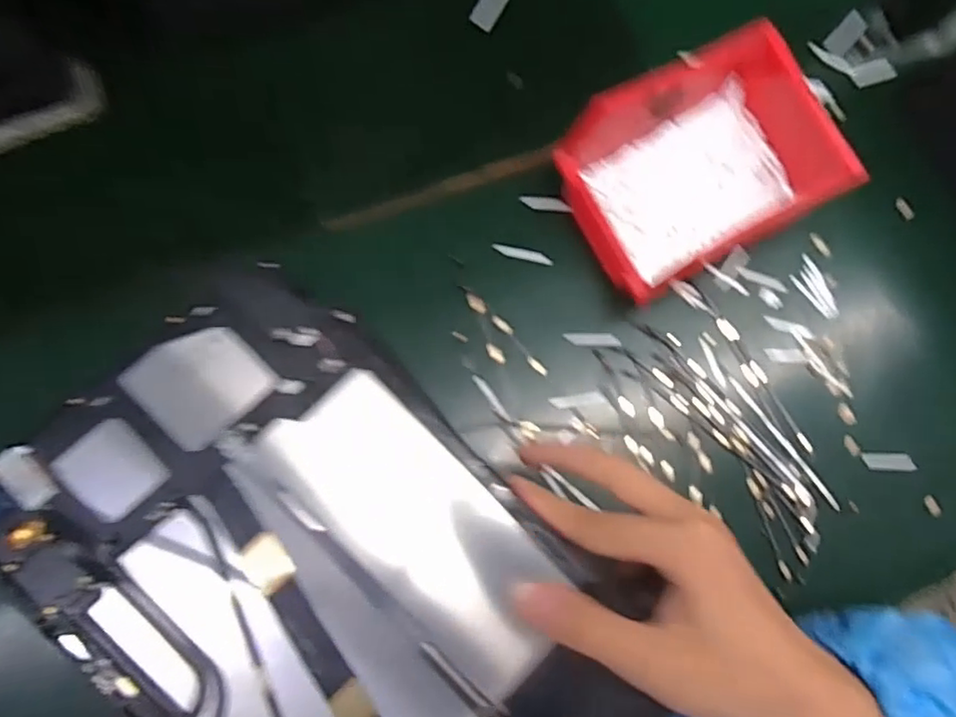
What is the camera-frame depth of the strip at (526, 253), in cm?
40.5
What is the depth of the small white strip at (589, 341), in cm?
40.1
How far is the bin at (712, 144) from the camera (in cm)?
38.1
